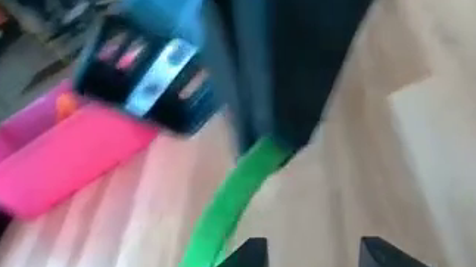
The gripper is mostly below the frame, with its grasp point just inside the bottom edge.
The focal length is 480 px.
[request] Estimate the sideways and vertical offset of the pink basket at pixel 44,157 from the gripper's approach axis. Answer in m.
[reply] Left 0.224 meters and down 0.076 meters
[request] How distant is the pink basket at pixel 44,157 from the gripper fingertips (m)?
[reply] About 0.399 meters
